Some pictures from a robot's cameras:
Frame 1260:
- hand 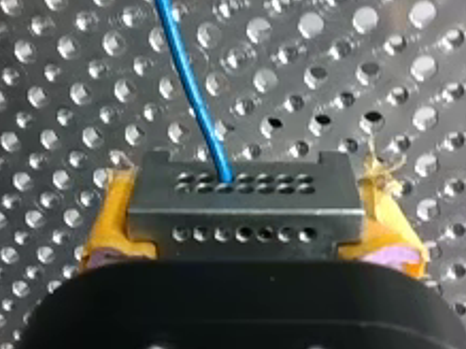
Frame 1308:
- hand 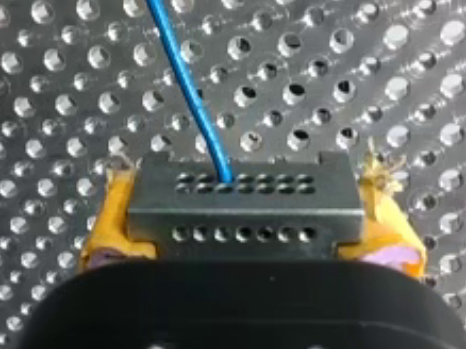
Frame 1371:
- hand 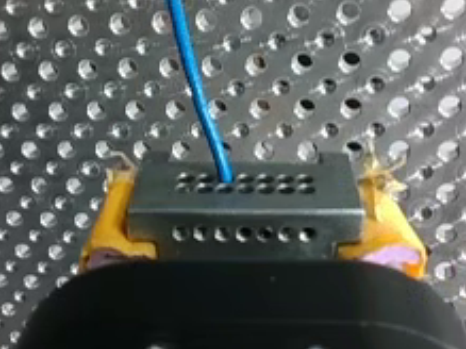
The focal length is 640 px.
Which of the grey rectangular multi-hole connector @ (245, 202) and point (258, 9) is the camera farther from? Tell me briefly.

Point (258, 9), it's more distant.

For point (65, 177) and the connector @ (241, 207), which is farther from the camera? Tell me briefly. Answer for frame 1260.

Farther: point (65, 177)

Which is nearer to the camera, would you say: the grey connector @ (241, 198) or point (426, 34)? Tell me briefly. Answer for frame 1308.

The nearer one is the grey connector @ (241, 198).

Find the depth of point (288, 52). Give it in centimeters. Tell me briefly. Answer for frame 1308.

24.9 cm.

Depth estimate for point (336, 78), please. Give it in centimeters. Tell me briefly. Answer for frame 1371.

Looks like 26.7 cm.

